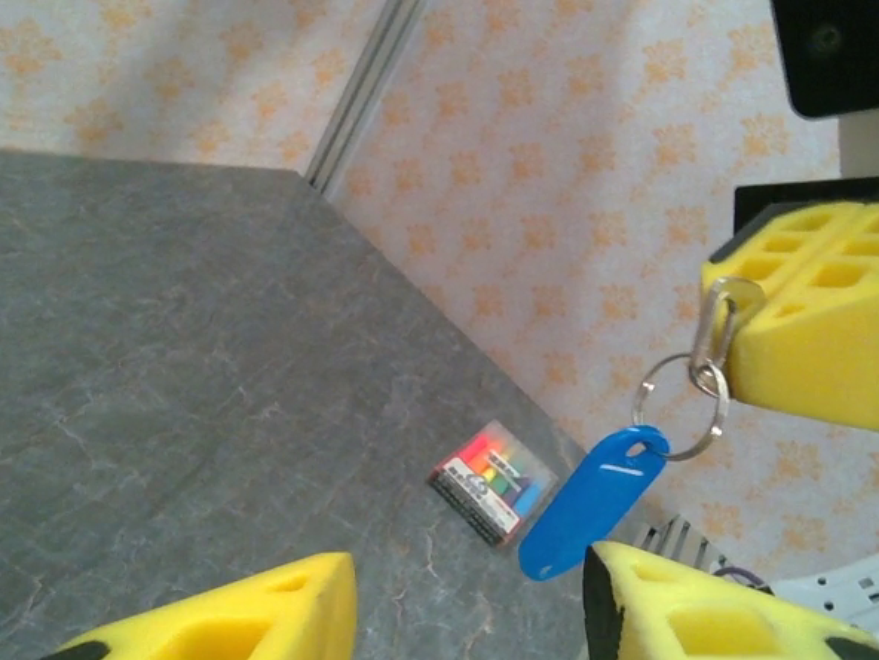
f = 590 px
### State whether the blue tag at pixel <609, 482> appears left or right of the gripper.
Easy: right.

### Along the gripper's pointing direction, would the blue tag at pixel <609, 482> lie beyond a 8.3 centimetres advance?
no

